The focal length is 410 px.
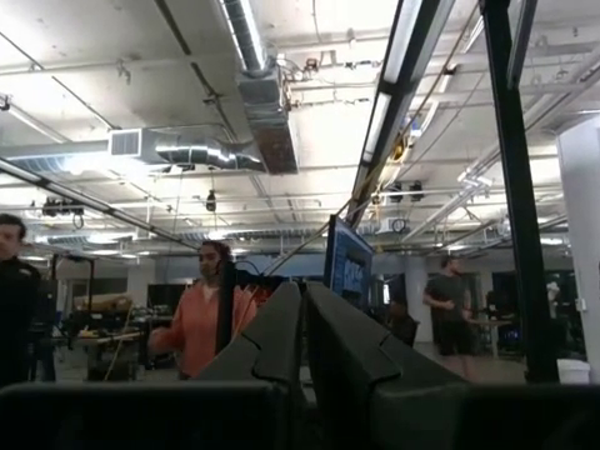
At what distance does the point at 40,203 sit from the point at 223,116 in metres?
3.284

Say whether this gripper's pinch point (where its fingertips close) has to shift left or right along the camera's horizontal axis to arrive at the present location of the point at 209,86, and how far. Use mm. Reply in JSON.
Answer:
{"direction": "left", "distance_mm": 747}

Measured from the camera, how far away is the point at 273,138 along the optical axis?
135.10 inches

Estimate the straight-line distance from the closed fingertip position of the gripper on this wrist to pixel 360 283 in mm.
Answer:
1324

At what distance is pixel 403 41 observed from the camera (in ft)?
6.075

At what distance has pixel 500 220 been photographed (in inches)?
223.02

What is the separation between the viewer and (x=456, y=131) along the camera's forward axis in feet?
12.753

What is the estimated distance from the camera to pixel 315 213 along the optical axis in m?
5.905

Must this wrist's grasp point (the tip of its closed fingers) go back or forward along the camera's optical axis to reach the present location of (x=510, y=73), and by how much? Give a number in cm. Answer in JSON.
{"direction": "forward", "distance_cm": 71.2}

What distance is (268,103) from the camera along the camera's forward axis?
2.941m

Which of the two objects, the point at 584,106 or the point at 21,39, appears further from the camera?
the point at 584,106

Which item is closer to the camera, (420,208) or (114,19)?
(114,19)

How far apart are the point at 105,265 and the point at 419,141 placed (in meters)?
4.278

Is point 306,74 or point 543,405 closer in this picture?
point 543,405

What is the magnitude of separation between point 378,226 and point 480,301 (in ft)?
5.253

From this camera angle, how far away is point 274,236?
18.941 ft

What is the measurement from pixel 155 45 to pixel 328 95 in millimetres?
1352

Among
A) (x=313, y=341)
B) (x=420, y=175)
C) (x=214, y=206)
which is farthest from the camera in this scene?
(x=214, y=206)

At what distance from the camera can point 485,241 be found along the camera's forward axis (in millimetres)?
5608

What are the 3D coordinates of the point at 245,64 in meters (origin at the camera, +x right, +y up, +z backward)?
(-0.352, 1.029, -2.579)

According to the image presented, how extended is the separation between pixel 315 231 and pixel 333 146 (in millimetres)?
1896

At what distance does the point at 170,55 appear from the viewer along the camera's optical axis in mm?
2928

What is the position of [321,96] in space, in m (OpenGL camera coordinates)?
(0.167, 1.019, -3.258)

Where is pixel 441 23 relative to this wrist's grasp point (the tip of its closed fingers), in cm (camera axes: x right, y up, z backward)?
(58.0, 85.3, -161.2)

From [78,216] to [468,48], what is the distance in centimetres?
507.5

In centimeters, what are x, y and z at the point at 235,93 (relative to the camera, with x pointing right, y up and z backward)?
(-54.4, 110.3, -336.4)

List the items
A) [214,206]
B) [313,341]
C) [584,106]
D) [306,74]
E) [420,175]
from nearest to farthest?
[313,341]
[306,74]
[584,106]
[420,175]
[214,206]
